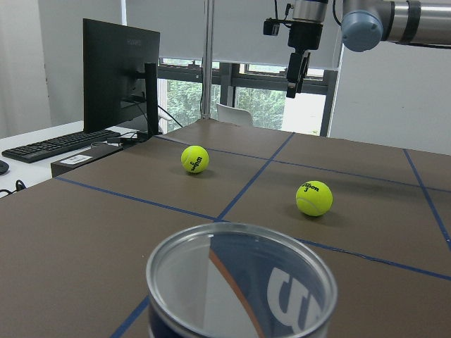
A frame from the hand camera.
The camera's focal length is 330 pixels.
The yellow tennis ball located at (x=313, y=195) appears at a camera distance of 24in.
The breadth of the yellow tennis ball located at (x=313, y=195) is about 3in.
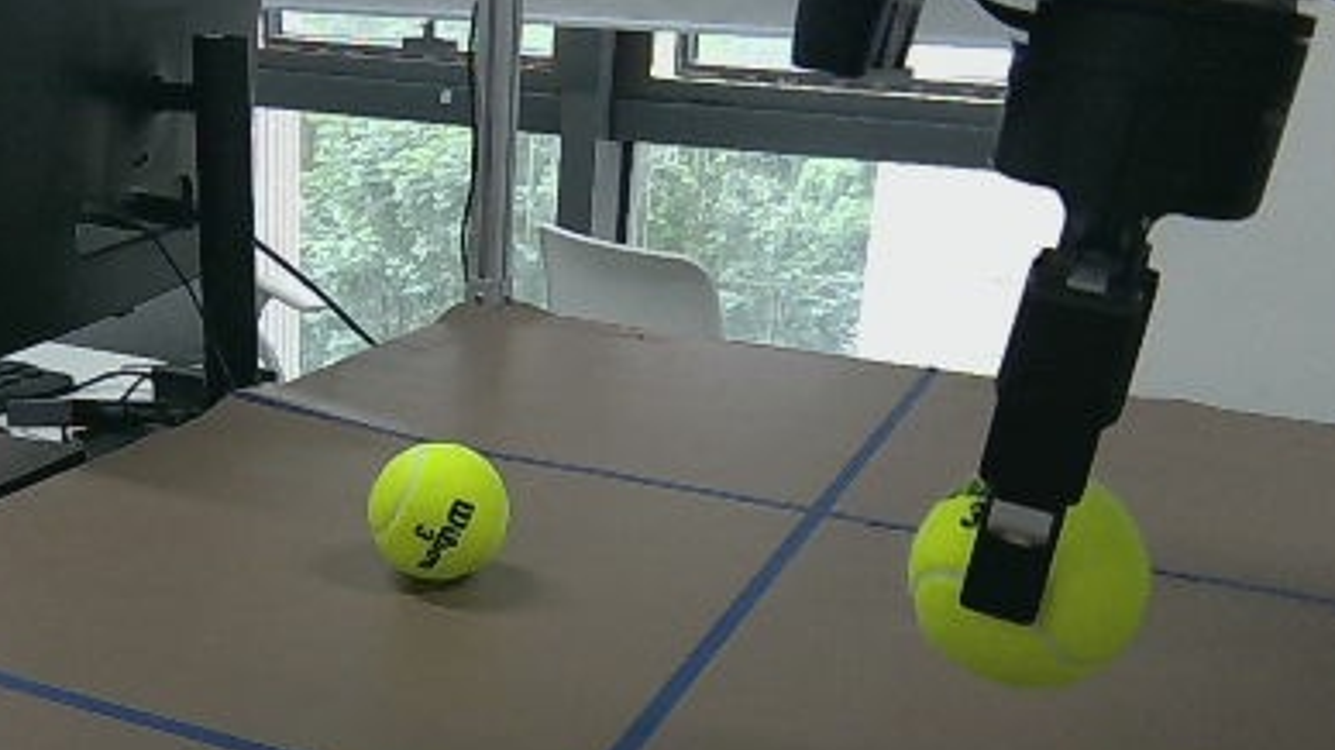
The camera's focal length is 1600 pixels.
The yellow tennis ball located at (x=442, y=510) appears at a camera distance of 30in.
